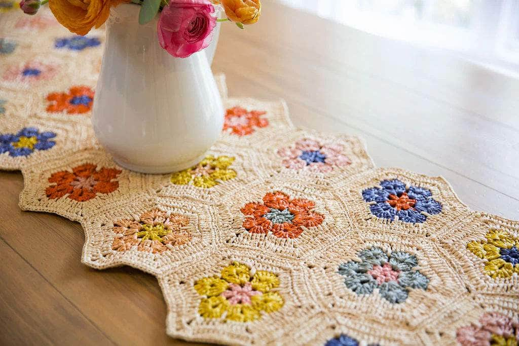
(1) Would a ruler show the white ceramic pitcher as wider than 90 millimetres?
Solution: yes
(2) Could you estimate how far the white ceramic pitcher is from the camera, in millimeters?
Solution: 945
